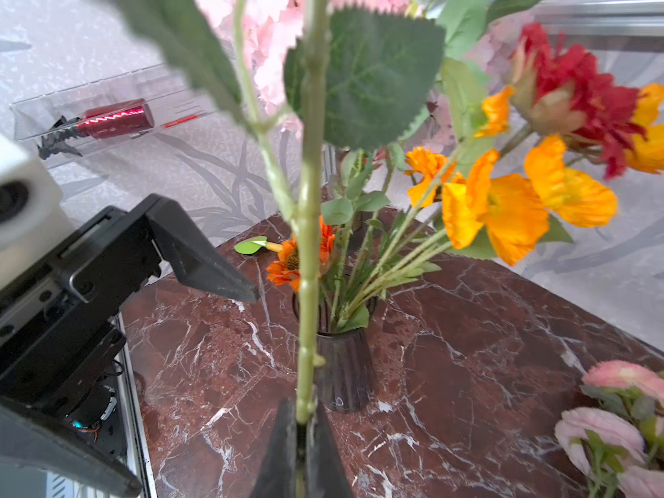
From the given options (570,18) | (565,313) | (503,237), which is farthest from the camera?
(565,313)

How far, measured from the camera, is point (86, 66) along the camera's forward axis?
46.6 centimetres

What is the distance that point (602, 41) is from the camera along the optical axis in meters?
0.390

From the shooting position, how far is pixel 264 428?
16.79 inches

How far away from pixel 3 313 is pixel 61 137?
1.643ft

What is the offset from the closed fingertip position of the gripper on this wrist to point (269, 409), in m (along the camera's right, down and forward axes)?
(-0.093, 0.193, 0.352)

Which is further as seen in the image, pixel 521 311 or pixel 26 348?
pixel 521 311

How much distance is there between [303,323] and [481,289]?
0.593 meters

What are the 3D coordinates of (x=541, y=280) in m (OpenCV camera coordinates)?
(0.392, 0.057, 0.585)

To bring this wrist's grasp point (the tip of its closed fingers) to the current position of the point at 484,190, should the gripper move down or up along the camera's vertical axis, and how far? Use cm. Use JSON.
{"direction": "up", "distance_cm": 8.0}

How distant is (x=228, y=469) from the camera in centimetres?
39.1

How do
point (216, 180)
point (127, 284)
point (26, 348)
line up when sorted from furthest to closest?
point (216, 180), point (127, 284), point (26, 348)

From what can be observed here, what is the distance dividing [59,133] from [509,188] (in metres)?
0.649

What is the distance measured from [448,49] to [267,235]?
23.45 inches

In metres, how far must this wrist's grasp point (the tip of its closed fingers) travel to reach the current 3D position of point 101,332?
0.142

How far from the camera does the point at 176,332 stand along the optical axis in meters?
0.558

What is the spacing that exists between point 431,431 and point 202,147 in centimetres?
71.2

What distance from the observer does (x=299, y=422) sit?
79 millimetres

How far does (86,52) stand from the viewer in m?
0.458

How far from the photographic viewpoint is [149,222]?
0.160 metres

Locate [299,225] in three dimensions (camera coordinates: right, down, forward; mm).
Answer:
(-7, -5, 61)

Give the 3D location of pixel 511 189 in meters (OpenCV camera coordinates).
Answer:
(0.102, -0.032, 0.175)

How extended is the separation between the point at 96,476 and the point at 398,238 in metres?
0.260

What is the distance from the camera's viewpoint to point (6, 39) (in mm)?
392

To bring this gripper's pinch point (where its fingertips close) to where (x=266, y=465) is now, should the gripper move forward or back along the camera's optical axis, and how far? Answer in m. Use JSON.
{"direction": "back", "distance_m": 0.029}

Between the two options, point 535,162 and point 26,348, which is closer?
point 26,348

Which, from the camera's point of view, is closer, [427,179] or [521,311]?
[427,179]
